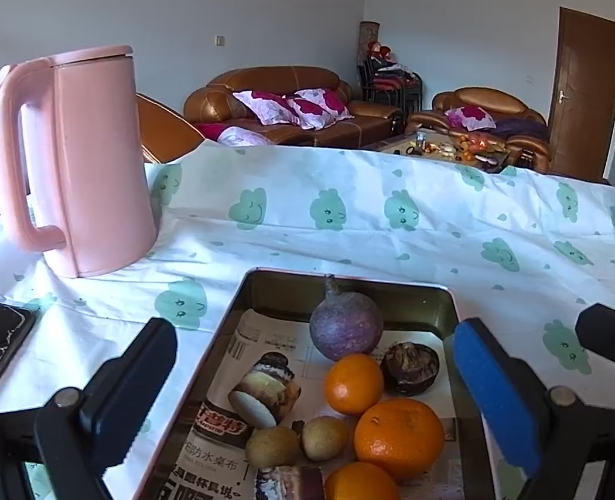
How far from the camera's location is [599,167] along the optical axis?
318.2 centimetres

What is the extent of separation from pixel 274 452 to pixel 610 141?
4795 millimetres

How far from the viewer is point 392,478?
145 mm

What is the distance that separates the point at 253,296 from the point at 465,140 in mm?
2280

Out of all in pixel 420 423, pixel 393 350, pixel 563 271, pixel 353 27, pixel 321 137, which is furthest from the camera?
pixel 353 27

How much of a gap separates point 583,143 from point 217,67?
4.118m

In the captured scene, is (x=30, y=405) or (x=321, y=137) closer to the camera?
(x=30, y=405)

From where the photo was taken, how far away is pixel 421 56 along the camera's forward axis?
393.7 cm

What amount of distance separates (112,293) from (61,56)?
0.705 feet

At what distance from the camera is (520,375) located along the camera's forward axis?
77 mm

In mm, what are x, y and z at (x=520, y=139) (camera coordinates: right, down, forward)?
(2083, -1046, 2934)

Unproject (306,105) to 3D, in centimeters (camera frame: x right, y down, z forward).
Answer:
(-1.5, -118.0, 276.9)

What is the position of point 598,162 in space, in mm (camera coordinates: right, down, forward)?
(3519, -981, 3168)

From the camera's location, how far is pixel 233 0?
8.088 ft

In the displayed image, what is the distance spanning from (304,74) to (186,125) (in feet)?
7.729

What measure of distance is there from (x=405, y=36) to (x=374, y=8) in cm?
62.0

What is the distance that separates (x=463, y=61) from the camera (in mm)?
3674

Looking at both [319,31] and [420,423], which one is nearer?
[420,423]

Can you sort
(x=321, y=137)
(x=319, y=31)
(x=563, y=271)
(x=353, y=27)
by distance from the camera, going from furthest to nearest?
(x=353, y=27) > (x=319, y=31) > (x=321, y=137) > (x=563, y=271)

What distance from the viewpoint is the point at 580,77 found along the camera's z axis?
2.930 metres

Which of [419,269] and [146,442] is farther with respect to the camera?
[419,269]

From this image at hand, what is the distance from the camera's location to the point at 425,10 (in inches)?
142.91

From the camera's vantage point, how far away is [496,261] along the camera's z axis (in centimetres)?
36.6
